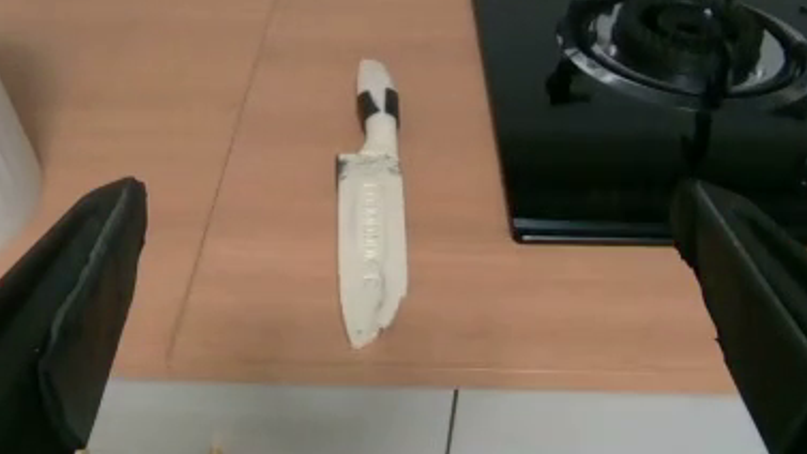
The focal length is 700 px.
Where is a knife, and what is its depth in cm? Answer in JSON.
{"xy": [367, 170], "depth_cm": 47.3}
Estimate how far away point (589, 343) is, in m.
0.387
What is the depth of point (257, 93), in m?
0.563
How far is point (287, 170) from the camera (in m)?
0.491
